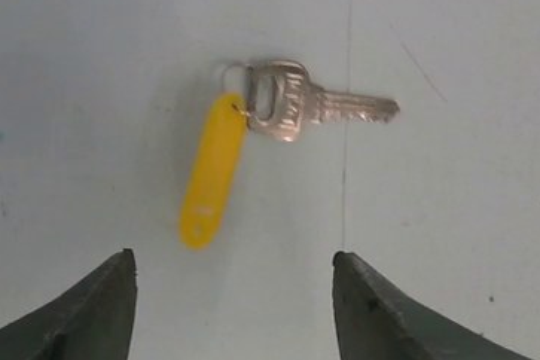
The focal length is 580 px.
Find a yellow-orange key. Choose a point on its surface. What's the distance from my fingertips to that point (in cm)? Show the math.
Where the fingertips would meet: pixel (231, 268), depth ≈ 14.9 cm
Yellow-orange key: pixel (219, 150), depth ≈ 17.4 cm
Forward = object depth - fingertip depth = 17.4 - 14.9 = 2.5 cm
Right of the fingertips ≈ -0.4 cm
Down from the fingertips ≈ -3.2 cm
Total distance = √(forward² + right² + down²) = √(2.5² + (-0.4)² + (-3.2)²) = 4.1 cm
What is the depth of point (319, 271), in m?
0.194
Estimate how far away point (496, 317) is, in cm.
21.3
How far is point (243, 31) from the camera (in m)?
0.181
